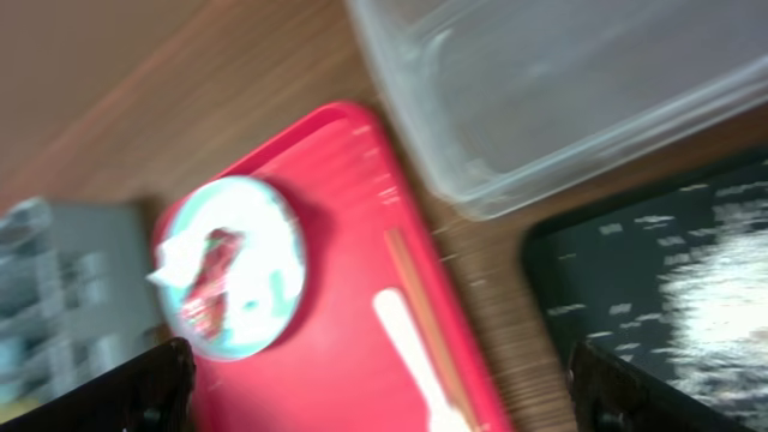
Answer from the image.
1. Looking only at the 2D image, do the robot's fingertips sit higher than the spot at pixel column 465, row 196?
No.
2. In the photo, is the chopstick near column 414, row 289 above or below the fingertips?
Above.
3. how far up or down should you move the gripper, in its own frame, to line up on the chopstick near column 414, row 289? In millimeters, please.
128 millimeters down.
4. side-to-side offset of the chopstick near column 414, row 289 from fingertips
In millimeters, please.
28 millimeters right.
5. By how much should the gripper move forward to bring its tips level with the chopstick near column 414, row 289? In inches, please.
Approx. 8.2 inches.
